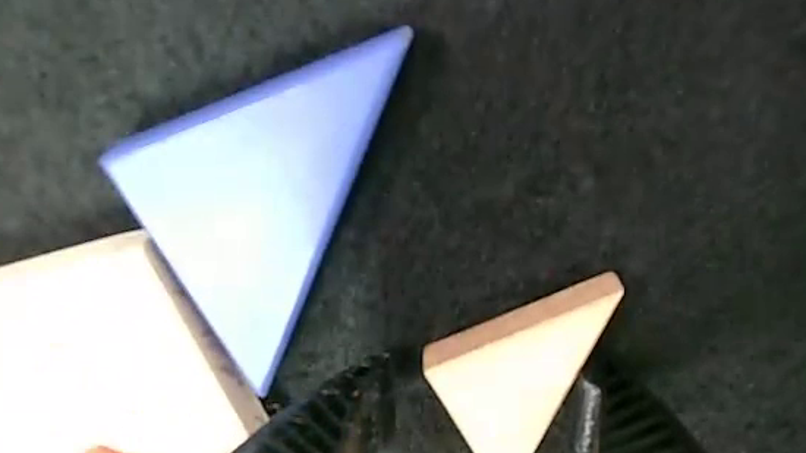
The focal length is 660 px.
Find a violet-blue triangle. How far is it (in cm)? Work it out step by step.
Pixel: (260, 186)
Edges: (139, 132), (339, 213)
Apparent span = sqrt((339 - 139)**2 + (213 - 132)**2) = 216 px
Physical span ~ 3.1 cm
Depth = focal length * physical span / apparent span = 660 * 3.1 / 216 = 9.5 cm
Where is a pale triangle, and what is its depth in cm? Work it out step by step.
Pixel: (515, 376)
Edges: (462, 332), (568, 392)
Apparent span = sqrt((568 - 462)**2 + (392 - 332)**2) = 122 px
Physical span ~ 2.2 cm
Depth = focal length * physical span / apparent span = 660 * 2.2 / 122 = 11.9 cm
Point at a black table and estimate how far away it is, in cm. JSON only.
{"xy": [740, 120], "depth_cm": 9.9}
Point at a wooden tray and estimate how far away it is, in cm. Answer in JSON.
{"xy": [66, 340], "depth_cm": 12.0}
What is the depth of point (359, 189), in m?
0.11
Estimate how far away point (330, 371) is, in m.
0.13
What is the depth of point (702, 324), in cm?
11.7
